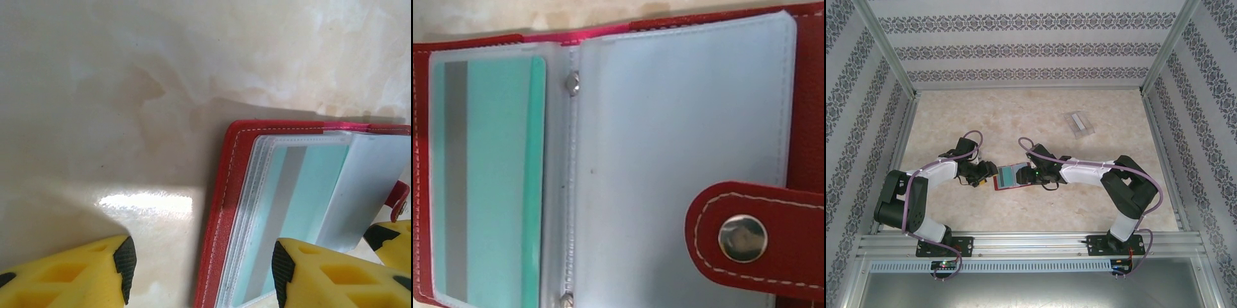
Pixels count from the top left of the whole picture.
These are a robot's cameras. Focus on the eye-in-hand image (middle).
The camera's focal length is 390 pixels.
> What's the actual width across the metal snap at (743, 239)?
0.4 in
> Can you estimate how far the teal credit card at (489, 183) is from the metal snap at (743, 239)?
3.5 in
> Depth to the teal credit card at (489, 183), please.
5.2 in
